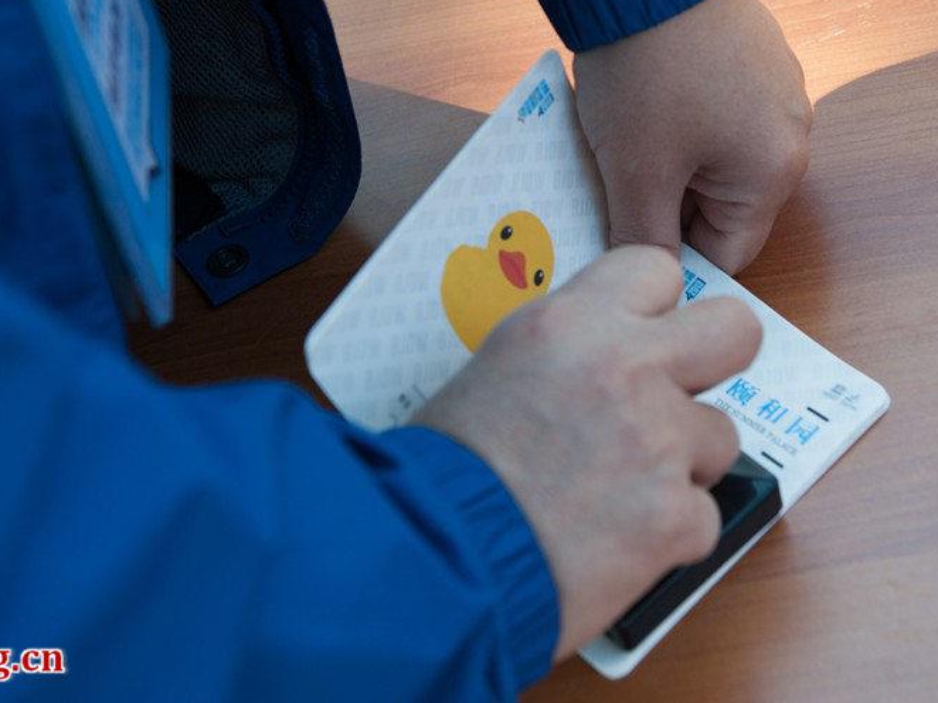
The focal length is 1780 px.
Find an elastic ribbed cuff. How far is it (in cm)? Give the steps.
Pixel: (496, 546)
Edges: (425, 427), (550, 662)
Span in pixels = sqrt((550 - 425)**2 + (662 - 427)**2) = 266 px
Actual span ~ 9.0 cm
Distance = focal length * actual span / span in pixels = 1780 * 9.0 / 266 = 60.2 cm
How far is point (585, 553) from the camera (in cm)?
61.4
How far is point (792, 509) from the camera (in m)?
0.716
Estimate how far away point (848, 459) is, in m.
0.725
